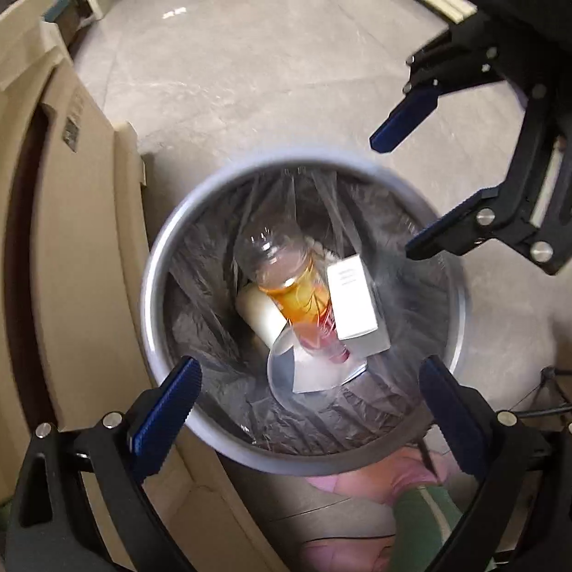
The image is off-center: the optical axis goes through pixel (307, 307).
(1) so where's the orange label relative to the camera? x, y, z please, in inches, axes x forward, y left, z up.
Solution: [10.4, 0.8, 0.1]
